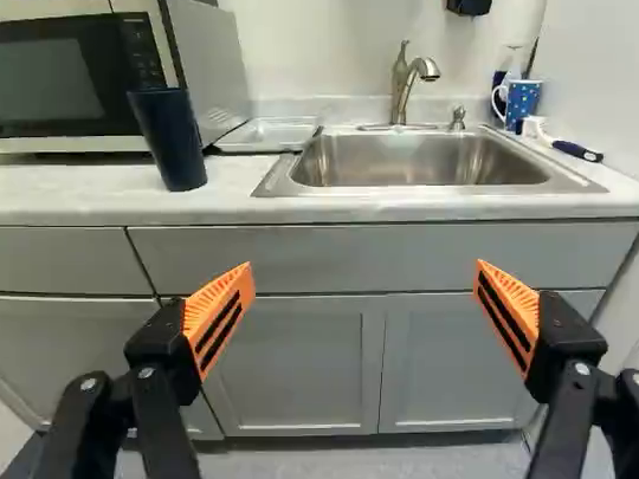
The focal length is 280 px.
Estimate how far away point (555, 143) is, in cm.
70.3
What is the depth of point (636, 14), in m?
0.528
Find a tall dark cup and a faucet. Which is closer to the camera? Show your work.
Tall dark cup: at (165, 117), depth ≈ 45.5 cm
Faucet: at (423, 68), depth ≈ 67.0 cm
Comparison: 45.5 < 67.0
Answer: tall dark cup
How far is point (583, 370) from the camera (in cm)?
10.4
